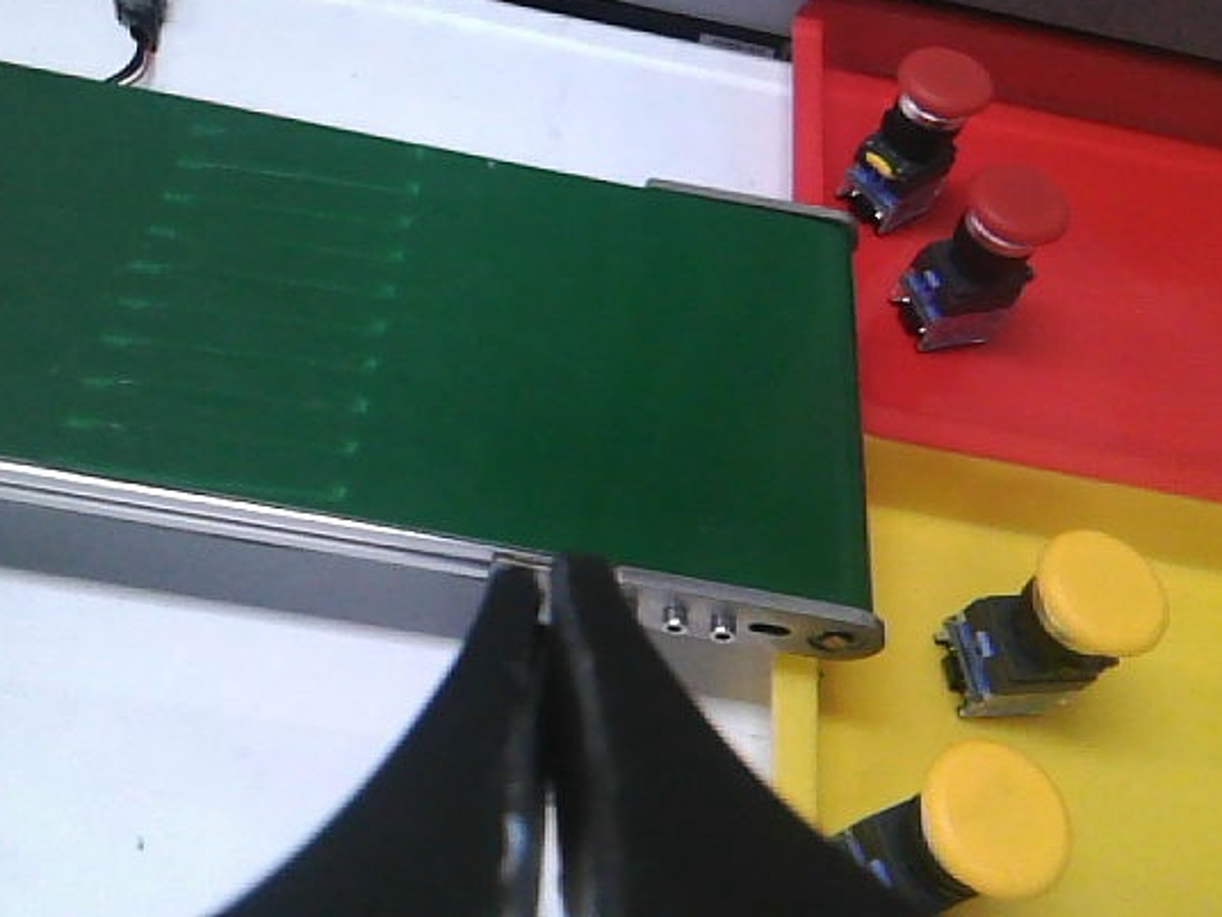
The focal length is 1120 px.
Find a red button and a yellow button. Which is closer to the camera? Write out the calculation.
Red button: at (944, 83), depth ≈ 44.4 cm
Yellow button: at (995, 820), depth ≈ 28.1 cm
Comparison: 28.1 < 44.4
Closer to the camera: yellow button
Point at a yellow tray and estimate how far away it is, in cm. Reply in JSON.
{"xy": [1161, 756], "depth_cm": 37.4}
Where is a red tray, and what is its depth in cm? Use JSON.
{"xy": [1131, 370], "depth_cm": 46.8}
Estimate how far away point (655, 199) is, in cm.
39.8
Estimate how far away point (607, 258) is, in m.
0.380
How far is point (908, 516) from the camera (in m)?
0.414
